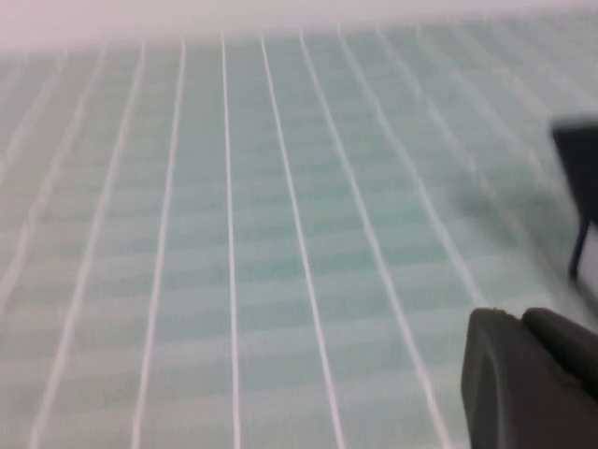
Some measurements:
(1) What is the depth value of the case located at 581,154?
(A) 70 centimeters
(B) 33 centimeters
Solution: B
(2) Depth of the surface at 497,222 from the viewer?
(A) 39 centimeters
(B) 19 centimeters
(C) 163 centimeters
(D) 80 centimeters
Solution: A
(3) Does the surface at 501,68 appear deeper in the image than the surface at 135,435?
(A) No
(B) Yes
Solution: B
